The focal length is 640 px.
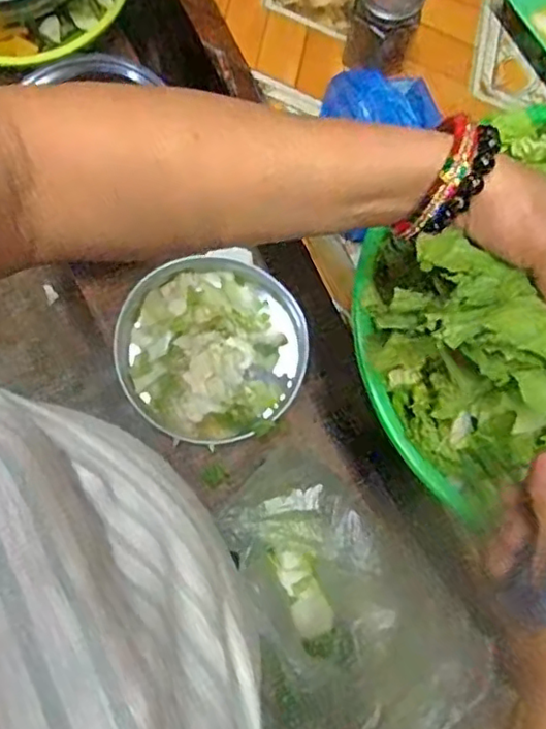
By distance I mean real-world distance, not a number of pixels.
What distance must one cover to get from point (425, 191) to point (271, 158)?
84 mm

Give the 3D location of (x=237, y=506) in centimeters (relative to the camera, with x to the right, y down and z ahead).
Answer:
(-3.5, 13.9, 63.7)

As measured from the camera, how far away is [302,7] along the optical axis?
655mm

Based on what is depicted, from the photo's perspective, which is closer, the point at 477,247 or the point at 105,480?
the point at 105,480

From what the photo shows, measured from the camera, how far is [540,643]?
323 millimetres

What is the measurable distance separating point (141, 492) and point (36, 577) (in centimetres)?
11.3

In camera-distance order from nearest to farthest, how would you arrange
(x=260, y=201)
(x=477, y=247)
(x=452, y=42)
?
(x=260, y=201), (x=477, y=247), (x=452, y=42)

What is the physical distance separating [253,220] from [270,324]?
1.811ft

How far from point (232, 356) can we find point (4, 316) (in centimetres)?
73.8

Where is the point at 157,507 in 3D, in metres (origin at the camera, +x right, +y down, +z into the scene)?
(-0.052, 0.064, 0.291)

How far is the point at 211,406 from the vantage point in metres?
0.802

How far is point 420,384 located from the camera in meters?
0.440

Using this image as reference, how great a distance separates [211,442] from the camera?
2.612 feet

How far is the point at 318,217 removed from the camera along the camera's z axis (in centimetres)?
32.9

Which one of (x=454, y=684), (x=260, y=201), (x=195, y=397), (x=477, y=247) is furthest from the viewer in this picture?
(x=195, y=397)

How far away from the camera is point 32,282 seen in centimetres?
131.9

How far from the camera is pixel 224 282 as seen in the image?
865 mm

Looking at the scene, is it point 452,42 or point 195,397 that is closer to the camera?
point 452,42

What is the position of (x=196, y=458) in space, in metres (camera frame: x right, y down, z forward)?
(-0.098, 0.120, 0.823)

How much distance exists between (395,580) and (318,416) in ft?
0.849

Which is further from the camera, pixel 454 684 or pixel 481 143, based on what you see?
pixel 454 684

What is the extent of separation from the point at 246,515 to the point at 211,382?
19.9 centimetres

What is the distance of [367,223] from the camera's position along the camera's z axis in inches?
13.38
